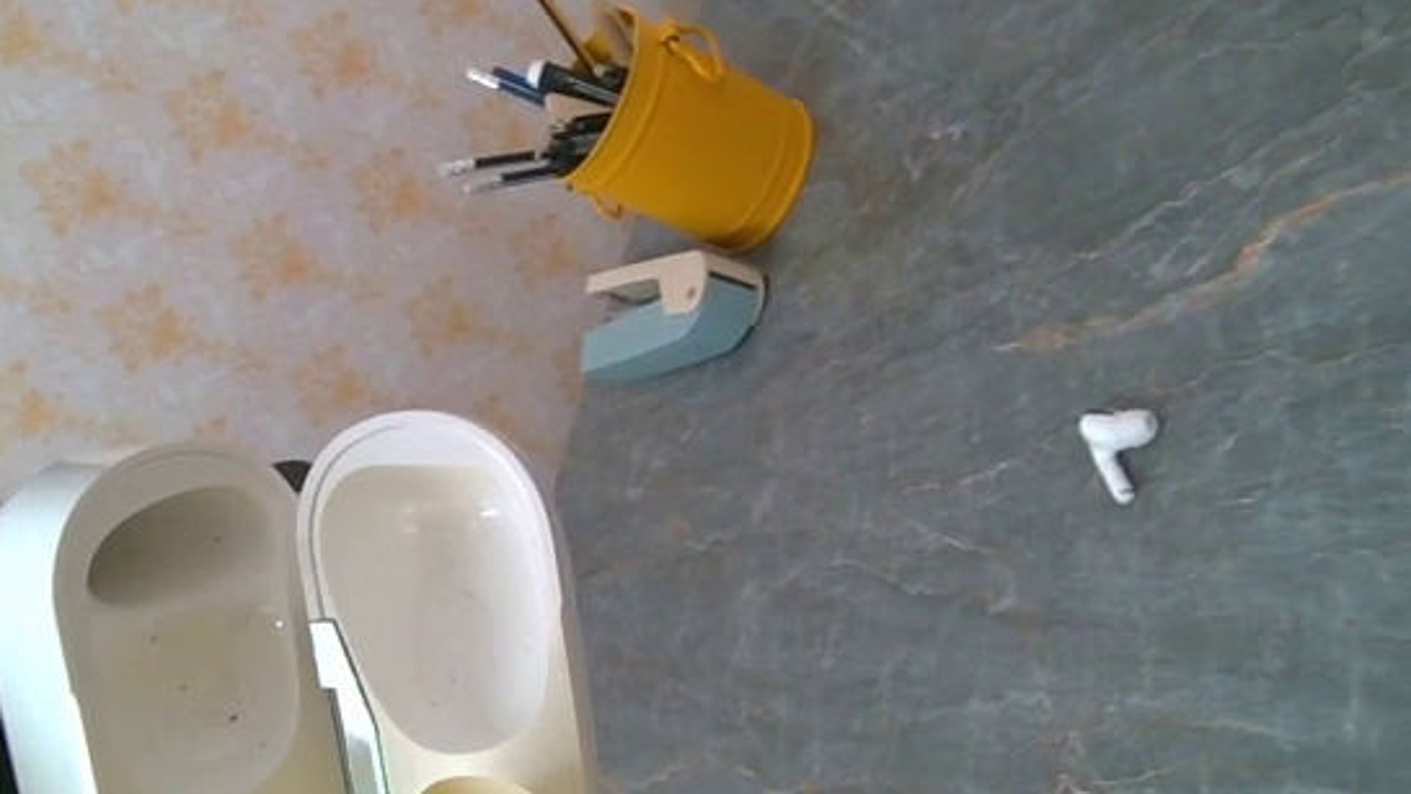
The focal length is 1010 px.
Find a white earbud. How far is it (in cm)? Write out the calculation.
Position in the image: (1109, 433)
Edges: (1116, 411), (1127, 504)
Apparent size = sqrt((1127 - 1116)^2 + (504 - 411)^2) = 94 px
Real size: about 3.1 cm
Depth = focal length * real size / apparent size = 1010 * 3.1 / 94 = 33.3 cm
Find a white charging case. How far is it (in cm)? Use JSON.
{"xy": [386, 554], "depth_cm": 9.7}
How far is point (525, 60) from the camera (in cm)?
73.8
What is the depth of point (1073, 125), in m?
0.39
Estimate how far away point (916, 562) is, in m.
0.41
